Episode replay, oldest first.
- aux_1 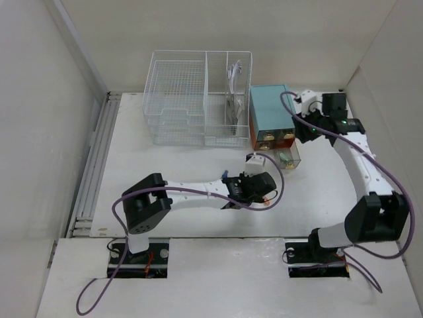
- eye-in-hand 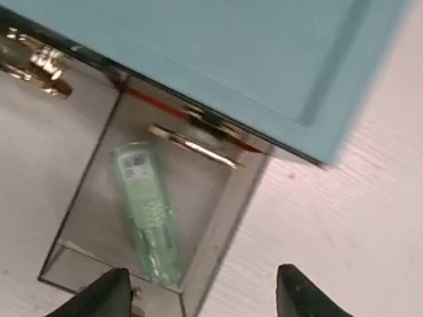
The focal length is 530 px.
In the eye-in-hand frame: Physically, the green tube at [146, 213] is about 9 centimetres in length.
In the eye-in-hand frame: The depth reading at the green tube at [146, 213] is 31 centimetres.
